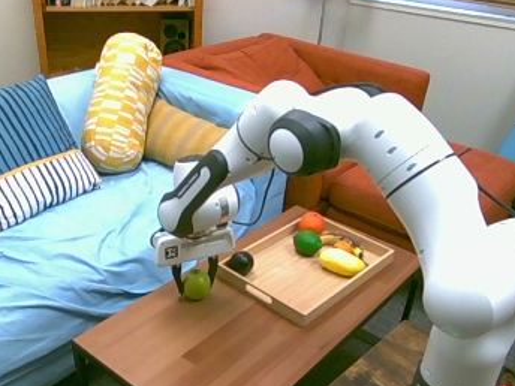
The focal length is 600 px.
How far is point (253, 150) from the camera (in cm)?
104.4
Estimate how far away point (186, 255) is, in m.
1.410
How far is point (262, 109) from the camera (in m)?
1.003
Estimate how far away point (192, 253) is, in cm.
141.4
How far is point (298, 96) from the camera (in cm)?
96.9
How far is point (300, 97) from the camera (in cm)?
96.8
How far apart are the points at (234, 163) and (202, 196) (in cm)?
9.7
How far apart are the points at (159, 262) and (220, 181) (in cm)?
35.5
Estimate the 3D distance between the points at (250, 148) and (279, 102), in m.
0.102
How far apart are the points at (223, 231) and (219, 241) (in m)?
0.033
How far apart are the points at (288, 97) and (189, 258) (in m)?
0.538
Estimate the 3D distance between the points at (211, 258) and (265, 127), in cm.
49.3
